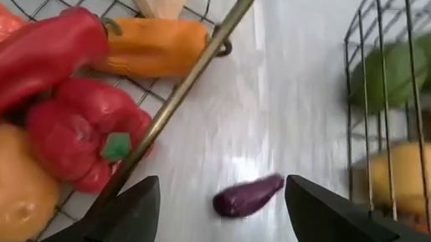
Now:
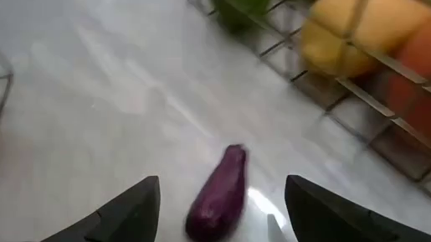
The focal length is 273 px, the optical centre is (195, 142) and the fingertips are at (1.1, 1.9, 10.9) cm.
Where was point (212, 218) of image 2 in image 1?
[233, 207]
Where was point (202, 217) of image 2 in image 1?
[227, 201]
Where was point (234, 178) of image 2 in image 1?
[262, 195]
